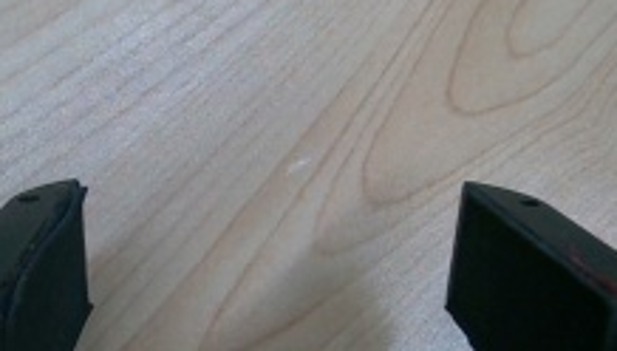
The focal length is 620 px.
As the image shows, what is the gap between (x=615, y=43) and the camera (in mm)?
158

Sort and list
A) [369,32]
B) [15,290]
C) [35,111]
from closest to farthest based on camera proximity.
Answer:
[15,290] → [35,111] → [369,32]

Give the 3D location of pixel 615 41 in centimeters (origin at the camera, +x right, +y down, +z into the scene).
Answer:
(7.1, -3.1, 15.8)

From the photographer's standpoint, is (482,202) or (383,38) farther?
(383,38)

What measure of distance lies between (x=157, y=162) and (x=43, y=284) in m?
0.051

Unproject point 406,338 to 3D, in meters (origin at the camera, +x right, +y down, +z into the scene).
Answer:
(0.018, 0.032, 0.123)

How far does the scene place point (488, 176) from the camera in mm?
138

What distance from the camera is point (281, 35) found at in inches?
5.30

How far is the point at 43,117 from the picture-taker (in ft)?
0.378

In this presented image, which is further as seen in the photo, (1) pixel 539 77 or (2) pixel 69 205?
(1) pixel 539 77

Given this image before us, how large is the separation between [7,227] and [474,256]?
6.7 cm

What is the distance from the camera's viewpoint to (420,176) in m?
0.134

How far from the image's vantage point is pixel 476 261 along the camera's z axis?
0.096 m

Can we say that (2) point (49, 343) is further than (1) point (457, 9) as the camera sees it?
No

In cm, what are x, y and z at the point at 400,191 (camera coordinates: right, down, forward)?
(1.8, 0.3, 13.1)

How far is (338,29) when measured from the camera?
0.455ft

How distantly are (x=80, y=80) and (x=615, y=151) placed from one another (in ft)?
0.385

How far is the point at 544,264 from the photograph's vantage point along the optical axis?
3.18 inches

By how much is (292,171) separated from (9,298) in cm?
7.2

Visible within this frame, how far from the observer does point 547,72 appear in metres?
0.150

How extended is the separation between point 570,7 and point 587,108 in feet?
0.085

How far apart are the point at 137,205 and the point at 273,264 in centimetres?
2.9

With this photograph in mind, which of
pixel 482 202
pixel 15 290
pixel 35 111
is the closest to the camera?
pixel 15 290
